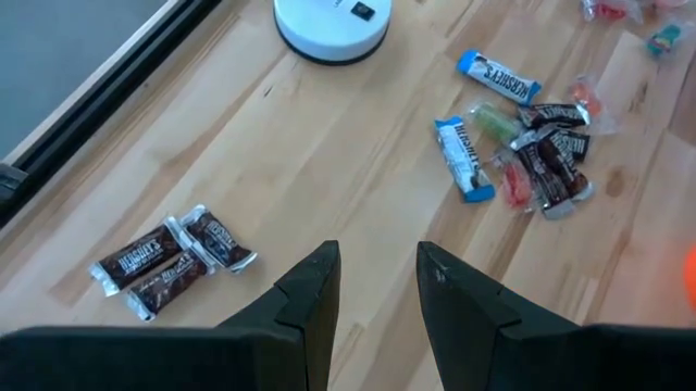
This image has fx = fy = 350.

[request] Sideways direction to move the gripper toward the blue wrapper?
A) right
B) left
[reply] A
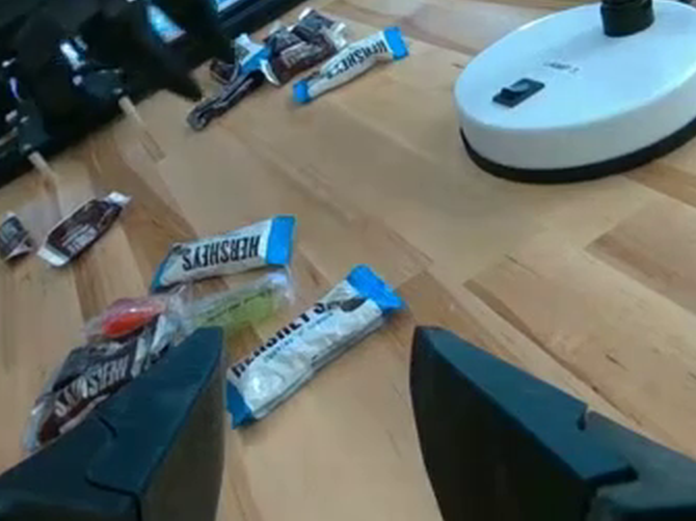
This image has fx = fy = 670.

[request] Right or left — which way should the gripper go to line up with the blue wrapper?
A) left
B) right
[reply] A
